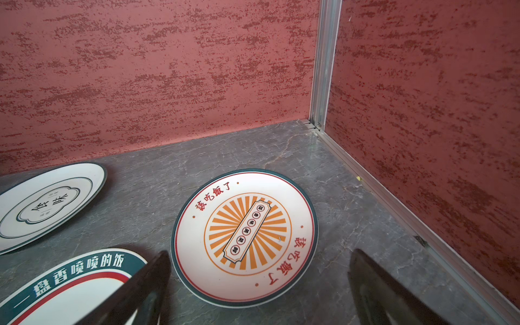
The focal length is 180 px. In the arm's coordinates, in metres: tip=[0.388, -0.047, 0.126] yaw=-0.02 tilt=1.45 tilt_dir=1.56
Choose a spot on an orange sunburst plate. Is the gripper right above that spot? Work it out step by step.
Orange sunburst plate: pixel (247, 236)
Spot straight below the gripper: below the image
Gap right in the image ≈ -0.021 m
Gap up in the image ≈ 0.090 m
Image right, in the arm's axes = (cos(yaw), sin(yaw)) = (cos(-0.02), sin(-0.02)) = (1.000, -0.020)
Image up, in the arm's axes = (-sin(yaw), cos(yaw)) = (0.020, 1.000)
Move = gap right × image right + gap up × image up = -0.021 × (1.000, -0.020) + 0.090 × (0.020, 1.000) = (-0.019, 0.090) m
New position = tip + move = (0.388, -0.047) + (-0.019, 0.090) = (0.369, 0.043) m
Length of the move = √((-0.019)² + 0.090²) = 0.092 m
Lined up (within 0.02 m)? 0.092 ≥ 0.02, so no
